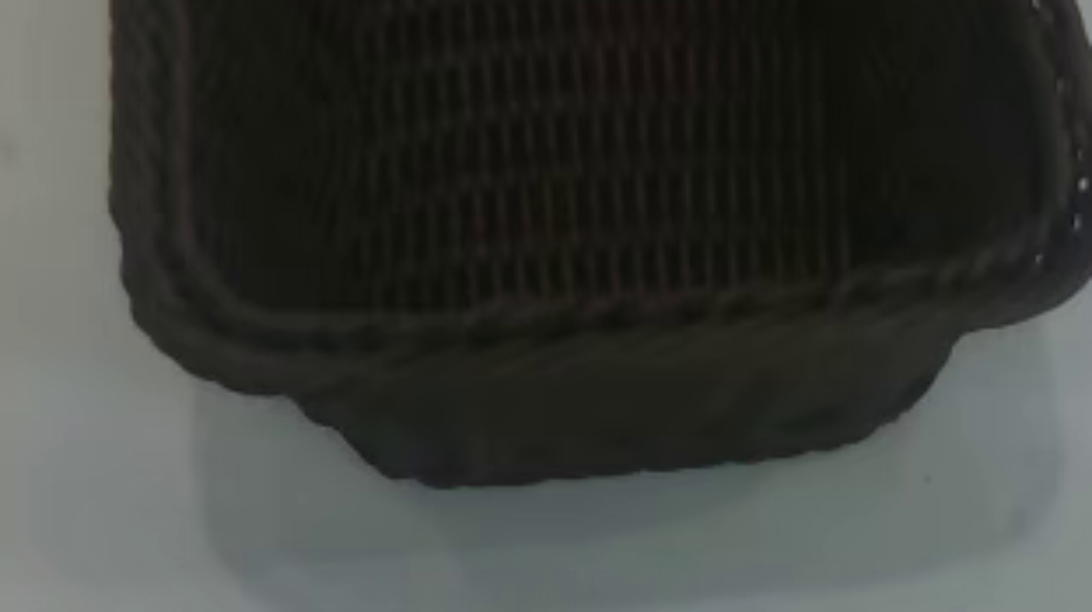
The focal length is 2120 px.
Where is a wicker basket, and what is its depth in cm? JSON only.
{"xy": [607, 89], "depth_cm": 55.0}
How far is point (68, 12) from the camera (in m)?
0.561
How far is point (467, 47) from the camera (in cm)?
55.3
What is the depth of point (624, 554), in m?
0.488
